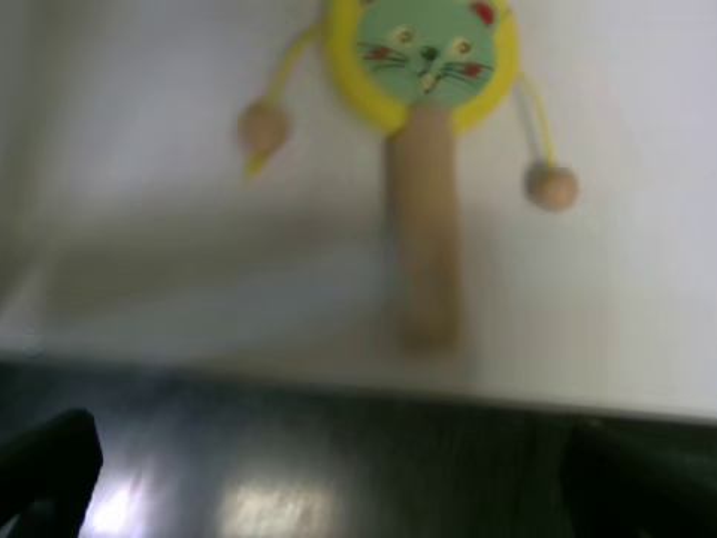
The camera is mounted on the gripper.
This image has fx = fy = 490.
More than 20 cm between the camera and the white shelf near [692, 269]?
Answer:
Yes
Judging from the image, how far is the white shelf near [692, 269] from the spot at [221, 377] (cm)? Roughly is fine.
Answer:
24 cm
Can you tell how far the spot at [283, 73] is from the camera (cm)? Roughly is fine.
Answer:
21 cm
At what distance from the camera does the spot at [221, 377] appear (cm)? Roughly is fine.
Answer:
19 cm
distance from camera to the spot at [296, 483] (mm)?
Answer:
200 mm
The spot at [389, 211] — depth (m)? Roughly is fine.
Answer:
0.22 m
